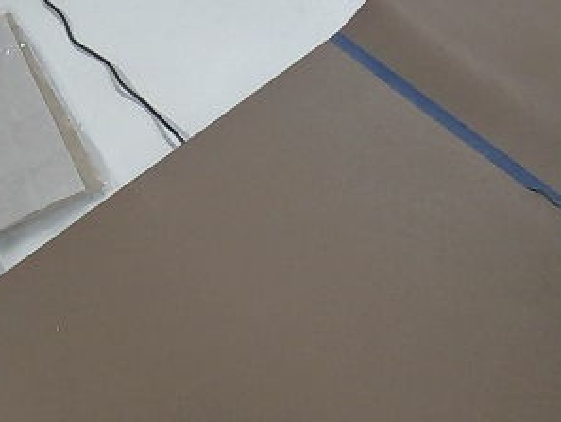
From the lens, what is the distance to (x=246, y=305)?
1.851 feet

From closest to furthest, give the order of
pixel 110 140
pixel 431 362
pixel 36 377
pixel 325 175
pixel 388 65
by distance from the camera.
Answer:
pixel 431 362 → pixel 36 377 → pixel 325 175 → pixel 388 65 → pixel 110 140

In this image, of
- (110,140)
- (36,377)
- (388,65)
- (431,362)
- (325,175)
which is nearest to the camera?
(431,362)

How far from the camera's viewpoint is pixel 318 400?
0.519m

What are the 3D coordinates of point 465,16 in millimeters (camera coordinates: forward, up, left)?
(675, 141, -135)

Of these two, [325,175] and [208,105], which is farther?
[208,105]

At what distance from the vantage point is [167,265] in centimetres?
59.2

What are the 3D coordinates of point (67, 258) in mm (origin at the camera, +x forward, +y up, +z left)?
(610, -33, 150)

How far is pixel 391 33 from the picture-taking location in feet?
2.221

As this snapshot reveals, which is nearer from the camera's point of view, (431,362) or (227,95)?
(431,362)

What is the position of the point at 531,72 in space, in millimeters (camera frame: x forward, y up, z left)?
(635, 94, -173)

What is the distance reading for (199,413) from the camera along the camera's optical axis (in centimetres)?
52.6

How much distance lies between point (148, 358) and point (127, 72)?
0.378 meters

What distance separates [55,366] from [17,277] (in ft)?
0.266

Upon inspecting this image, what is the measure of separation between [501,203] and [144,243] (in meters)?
0.238

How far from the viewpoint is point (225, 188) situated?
2.036 feet

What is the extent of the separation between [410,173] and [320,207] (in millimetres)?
65

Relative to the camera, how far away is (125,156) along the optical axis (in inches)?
31.16

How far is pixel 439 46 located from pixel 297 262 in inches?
7.94

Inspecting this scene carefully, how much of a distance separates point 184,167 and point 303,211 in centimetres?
9.8

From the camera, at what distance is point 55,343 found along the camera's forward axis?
1.872ft

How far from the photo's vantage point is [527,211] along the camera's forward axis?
1.873 ft
